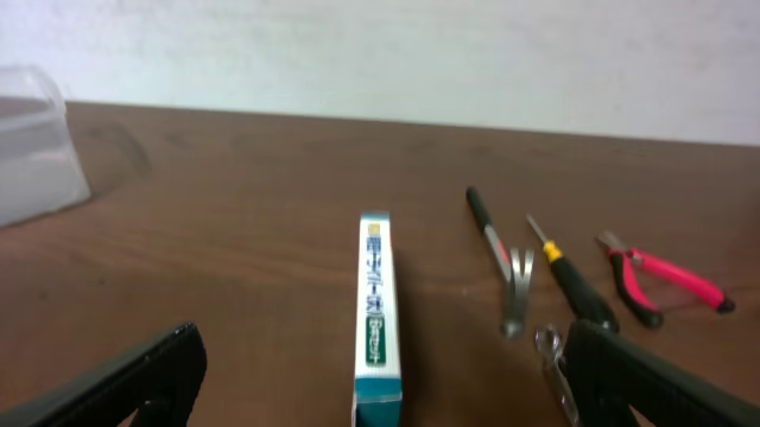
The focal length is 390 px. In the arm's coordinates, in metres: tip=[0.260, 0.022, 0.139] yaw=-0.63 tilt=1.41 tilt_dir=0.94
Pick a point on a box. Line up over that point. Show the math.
Box: at (378, 363)
Where the gripper would land: below the picture
Offset right in the picture ≈ 0.001 m
Offset up in the picture ≈ 0.039 m
Picture right, in the arm's axes = (cos(yaw), sin(yaw)) = (cos(-0.63), sin(-0.63)) = (0.808, -0.589)
Picture up, in the arm's axes = (-sin(yaw), cos(yaw)) = (0.589, 0.808)
Move = offset right × picture right + offset up × picture up = 0.001 × (0.808, -0.589) + 0.039 × (0.589, 0.808) = (0.024, 0.031) m
Goal = tip + move = (0.260, 0.022) + (0.024, 0.031) = (0.284, 0.053) m
Length of the move = √(0.024² + 0.031²) = 0.039 m
Lined up already (within 0.02 m)? 0.039 ≥ 0.02, so no
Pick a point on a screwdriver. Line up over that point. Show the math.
Screwdriver: at (589, 307)
Where the gripper would land: below the picture
Offset right in the picture ≈ 0.156 m
Offset up in the picture ≈ 0.135 m
Picture right, in the arm's axes = (cos(yaw), sin(yaw)) = (cos(-0.63), sin(-0.63)) = (0.808, -0.589)
Picture up, in the arm's axes = (-sin(yaw), cos(yaw)) = (0.589, 0.808)
Move = offset right × picture right + offset up × picture up = 0.156 × (0.808, -0.589) + 0.135 × (0.589, 0.808) = (0.206, 0.017) m
Goal = tip + move = (0.260, 0.022) + (0.206, 0.017) = (0.466, 0.039) m
Length of the move = √(0.206² + 0.017²) = 0.207 m
Lined up already (within 0.02 m)? 0.207 ≥ 0.02, so no
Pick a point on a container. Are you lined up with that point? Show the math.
Container: at (43, 183)
Where the gripper would land: below the picture
Offset right in the picture ≈ -0.312 m
Offset up in the picture ≈ 0.250 m
Picture right, in the arm's axes = (cos(yaw), sin(yaw)) = (cos(-0.63), sin(-0.63)) = (0.808, -0.589)
Picture up, in the arm's axes = (-sin(yaw), cos(yaw)) = (0.589, 0.808)
Move = offset right × picture right + offset up × picture up = -0.312 × (0.808, -0.589) + 0.250 × (0.589, 0.808) = (-0.105, 0.386) m
Goal = tip + move = (0.260, 0.022) + (-0.105, 0.386) = (0.155, 0.408) m
Length of the move = √((-0.105)² + 0.386²) = 0.400 m
Lined up (within 0.02 m)? 0.400 ≥ 0.02, so no
